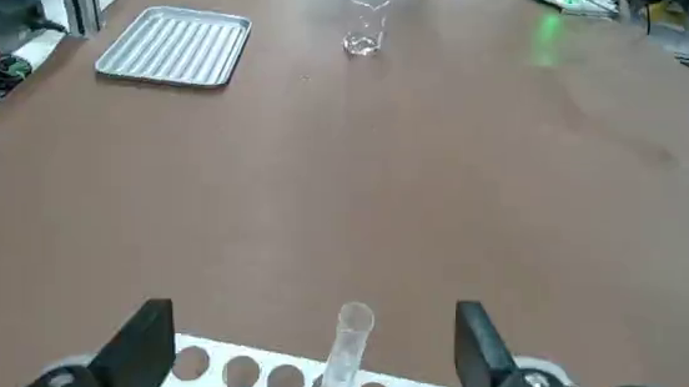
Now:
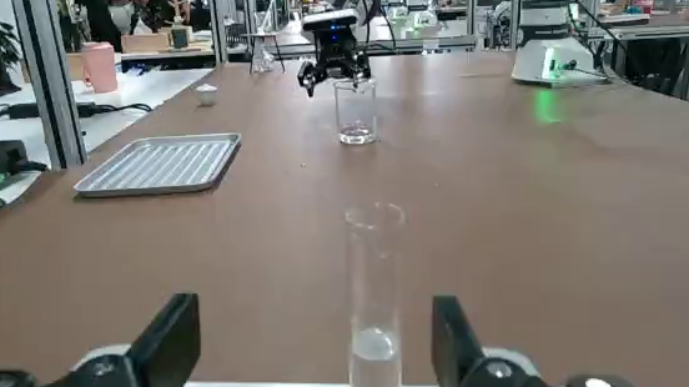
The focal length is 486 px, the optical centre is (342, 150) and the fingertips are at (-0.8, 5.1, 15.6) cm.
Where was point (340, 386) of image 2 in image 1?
[318, 362]
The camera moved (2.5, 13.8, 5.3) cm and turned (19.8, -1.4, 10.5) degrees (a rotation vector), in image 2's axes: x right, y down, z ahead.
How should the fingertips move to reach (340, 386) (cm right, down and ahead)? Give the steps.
In image 1: (318, 362)
Lens distortion: small
Without the rotation = (318, 362) rotated by (-19.8, 1.4, -10.5) degrees = (393, 608)
Shift in y = 608 - 386 = 222 px
Pixels from centre = 608 - 150 = 458 px
Depth = (focal length * move down - pixels from centre * move ahead) / shift = (486 * 13.8 - 458 * 5.3) / 222 = (6706.8 - 2427.4) / 222 = 4279.4 / 222 = 19.3 cm
Right of the camera = (x - centre x) * depth / focal length = (340 - 342) * 19.3 / 486 = -0.1 cm
Down from the camera = (y - centre y) * depth / focal length = (386 - 150) * 19.3 / 486 = 9.4 cm
From the fingertips = (right, down, depth) - fingertips = (-0.1, 9.4, 19.3) - (-0.8, 5.1, 15.6) = (0.7, 4.3, 3.7) cm
Would closing now pinch that exact spot? no
